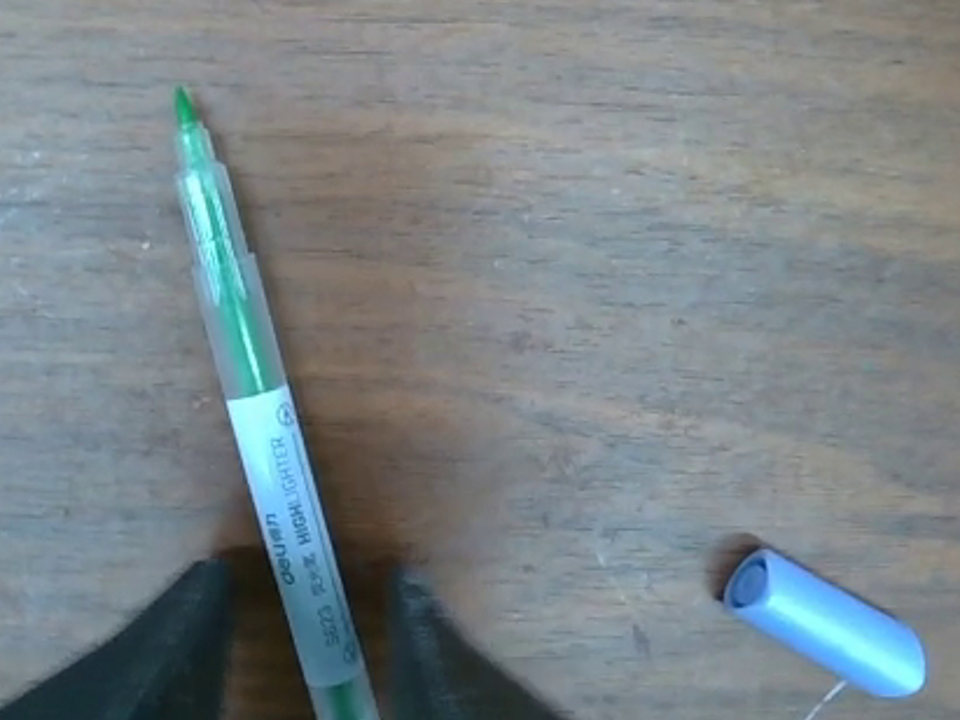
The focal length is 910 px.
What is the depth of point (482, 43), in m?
0.132
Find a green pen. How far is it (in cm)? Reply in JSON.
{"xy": [230, 288], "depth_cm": 13.4}
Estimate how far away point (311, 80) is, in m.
0.134
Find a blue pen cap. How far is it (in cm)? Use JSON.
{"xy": [774, 592], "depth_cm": 14.0}
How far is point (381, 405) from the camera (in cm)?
14.4
